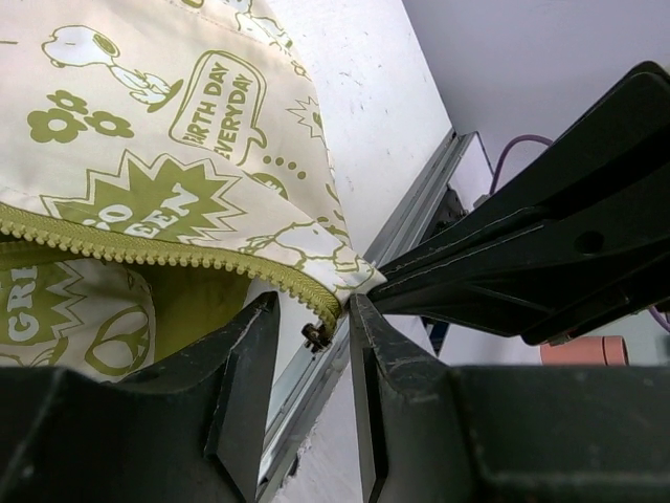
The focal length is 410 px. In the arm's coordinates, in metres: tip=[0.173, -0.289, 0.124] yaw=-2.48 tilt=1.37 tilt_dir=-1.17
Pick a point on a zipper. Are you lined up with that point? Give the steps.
Zipper: at (327, 307)
Where the gripper would land if it went straight down: (312, 301)
Error right in the image ≈ -0.006 m, after correcting for the viewing angle (in raw pixels, the point is right of the landing spot)
Error up in the image ≈ -0.006 m
Image right, in the arm's axes = (cos(yaw), sin(yaw)) = (cos(-2.48), sin(-2.48)) = (-0.789, -0.614)
Image up, in the arm's axes = (-sin(yaw), cos(yaw)) = (0.614, -0.789)
Move = error right * image right + error up * image up = -0.006 * (-0.789, -0.614) + (-0.006) * (0.614, -0.789) = (0.001, 0.008) m
Target = tip + move = (0.173, -0.289) + (0.001, 0.008) = (0.174, -0.281) m
Distance to move = sqrt(0.001^2 + 0.008^2) = 0.008 m
Lined up (within 0.02 m)? 0.008 < 0.02, so yes
